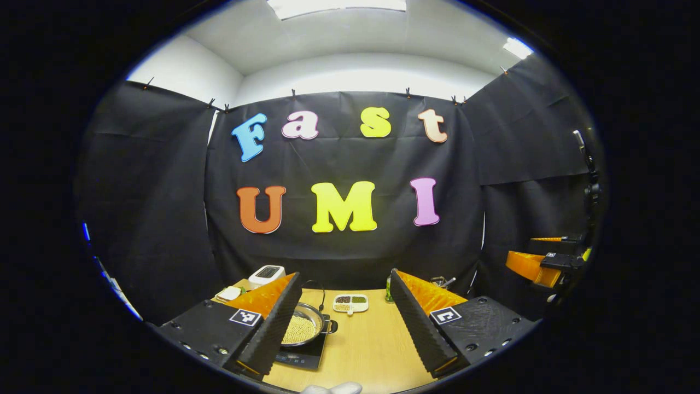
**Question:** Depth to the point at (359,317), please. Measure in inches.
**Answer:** approximately 21.1 inches

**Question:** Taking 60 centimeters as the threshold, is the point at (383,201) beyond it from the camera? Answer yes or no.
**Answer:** yes

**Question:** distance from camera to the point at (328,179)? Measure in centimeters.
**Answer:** approximately 89.0 centimeters

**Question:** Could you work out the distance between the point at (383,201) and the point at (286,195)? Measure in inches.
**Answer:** approximately 20.1 inches

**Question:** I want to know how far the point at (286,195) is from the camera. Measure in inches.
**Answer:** approximately 34.5 inches

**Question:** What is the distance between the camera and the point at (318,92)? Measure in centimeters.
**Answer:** approximately 96.3 centimeters

